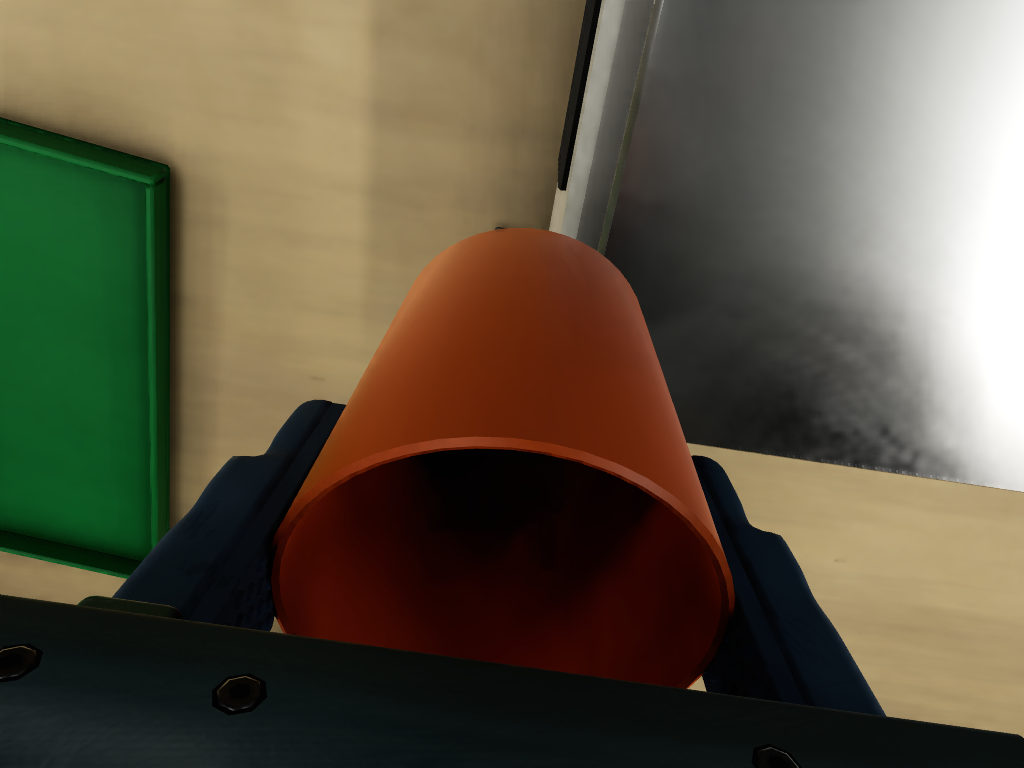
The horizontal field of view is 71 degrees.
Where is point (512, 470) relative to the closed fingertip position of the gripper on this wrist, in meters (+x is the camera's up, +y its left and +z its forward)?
(-0.004, -0.001, 0.025)

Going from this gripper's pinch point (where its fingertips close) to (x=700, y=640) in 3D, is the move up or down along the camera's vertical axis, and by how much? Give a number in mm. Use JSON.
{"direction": "down", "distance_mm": 24}

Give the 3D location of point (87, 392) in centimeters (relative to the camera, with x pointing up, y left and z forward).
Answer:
(-0.5, 23.1, 39.0)

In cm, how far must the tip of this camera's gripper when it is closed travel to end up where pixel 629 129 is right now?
9.8

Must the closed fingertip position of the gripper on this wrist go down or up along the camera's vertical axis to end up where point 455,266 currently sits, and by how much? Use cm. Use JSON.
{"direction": "up", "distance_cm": 4.4}

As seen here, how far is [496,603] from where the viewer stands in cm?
15.6

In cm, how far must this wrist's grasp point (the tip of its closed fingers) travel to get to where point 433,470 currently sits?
2.3

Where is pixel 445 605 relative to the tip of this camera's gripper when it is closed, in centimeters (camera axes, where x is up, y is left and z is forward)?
(-2.8, 1.3, -1.0)

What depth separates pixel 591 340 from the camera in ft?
0.405

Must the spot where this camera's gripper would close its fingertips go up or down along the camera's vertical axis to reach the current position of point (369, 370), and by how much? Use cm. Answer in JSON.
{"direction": "up", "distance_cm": 2.1}

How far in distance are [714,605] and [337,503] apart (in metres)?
0.071

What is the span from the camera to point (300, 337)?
0.366 metres

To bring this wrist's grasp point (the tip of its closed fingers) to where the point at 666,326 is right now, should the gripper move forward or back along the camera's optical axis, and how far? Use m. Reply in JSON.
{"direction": "forward", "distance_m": 0.062}

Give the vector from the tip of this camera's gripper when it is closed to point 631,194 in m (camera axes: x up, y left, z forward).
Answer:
(0.072, -0.035, 0.038)

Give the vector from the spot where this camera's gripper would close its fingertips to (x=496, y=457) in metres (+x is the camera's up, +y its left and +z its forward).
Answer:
(-0.001, 0.003, 0.028)

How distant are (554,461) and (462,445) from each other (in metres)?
0.096

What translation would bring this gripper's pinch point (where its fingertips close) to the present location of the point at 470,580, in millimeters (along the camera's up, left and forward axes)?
(-25, 8, -3)

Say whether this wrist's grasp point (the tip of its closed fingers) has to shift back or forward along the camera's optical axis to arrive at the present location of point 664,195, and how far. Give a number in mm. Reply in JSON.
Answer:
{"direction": "forward", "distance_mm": 38}

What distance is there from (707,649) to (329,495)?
0.236 ft

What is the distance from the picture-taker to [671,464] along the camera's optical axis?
0.346 feet
